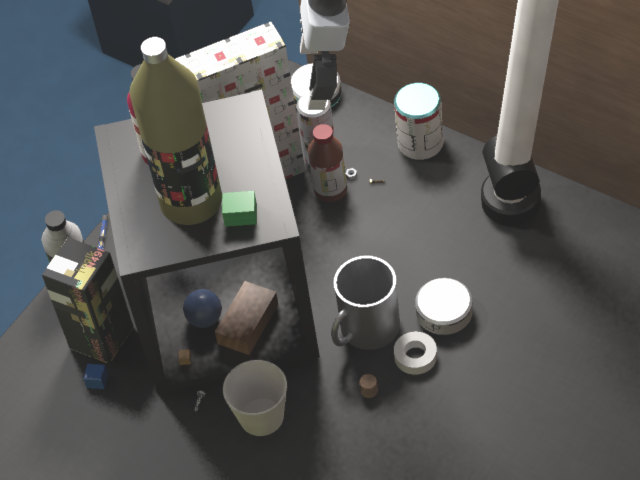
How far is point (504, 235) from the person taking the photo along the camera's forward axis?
107.22 inches

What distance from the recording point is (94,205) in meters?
4.058

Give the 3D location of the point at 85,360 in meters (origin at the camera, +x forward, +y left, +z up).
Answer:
(2.656, 0.355, -0.182)

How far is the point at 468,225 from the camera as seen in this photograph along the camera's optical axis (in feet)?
8.994

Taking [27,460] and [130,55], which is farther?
[130,55]

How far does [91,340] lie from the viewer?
8.567 feet

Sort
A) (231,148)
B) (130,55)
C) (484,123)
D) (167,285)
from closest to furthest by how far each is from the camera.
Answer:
(231,148) → (167,285) → (484,123) → (130,55)

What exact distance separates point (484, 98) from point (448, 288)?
0.507 m

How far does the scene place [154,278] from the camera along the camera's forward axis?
2.716 m

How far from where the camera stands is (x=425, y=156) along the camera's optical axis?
2.817 metres

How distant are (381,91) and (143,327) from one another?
0.888 m

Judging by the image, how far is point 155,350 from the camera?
251.9 cm

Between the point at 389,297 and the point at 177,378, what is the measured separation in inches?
13.41

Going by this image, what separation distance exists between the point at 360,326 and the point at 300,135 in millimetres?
440

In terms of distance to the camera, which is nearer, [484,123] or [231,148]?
[231,148]

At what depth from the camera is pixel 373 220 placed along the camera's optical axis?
276.4cm

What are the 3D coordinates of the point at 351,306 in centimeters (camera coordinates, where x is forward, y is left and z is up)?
(253.8, -4.6, -9.6)
